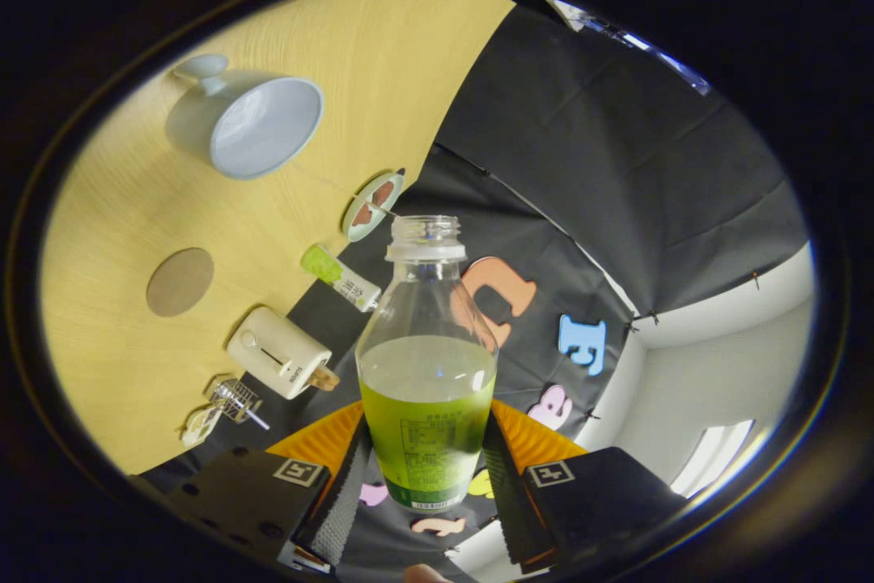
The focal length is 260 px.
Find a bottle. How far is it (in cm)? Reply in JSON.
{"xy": [428, 349], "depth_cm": 10.2}
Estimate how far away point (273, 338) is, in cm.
42.2
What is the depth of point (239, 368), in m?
0.55
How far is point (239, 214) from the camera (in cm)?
25.3
